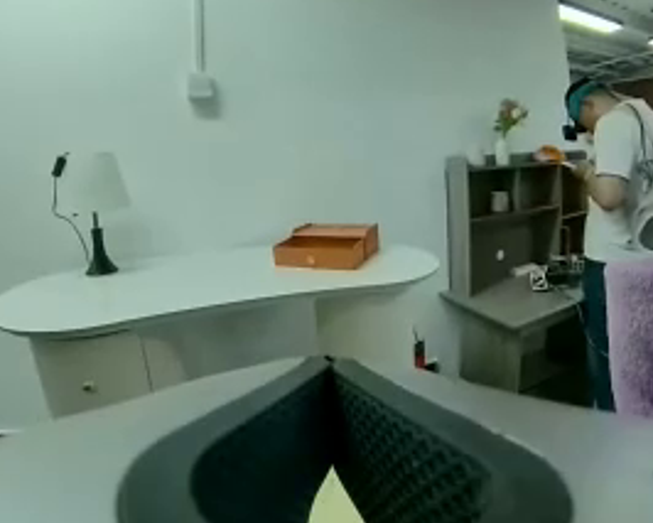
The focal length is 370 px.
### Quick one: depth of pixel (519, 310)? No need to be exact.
Approximately 137 centimetres.

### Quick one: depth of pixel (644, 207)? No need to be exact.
Approximately 108 centimetres.

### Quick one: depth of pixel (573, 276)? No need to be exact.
Approximately 151 centimetres.

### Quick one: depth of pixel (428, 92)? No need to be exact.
Approximately 143 centimetres.

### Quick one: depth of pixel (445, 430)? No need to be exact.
Approximately 7 centimetres.

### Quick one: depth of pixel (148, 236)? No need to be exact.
Approximately 122 centimetres.

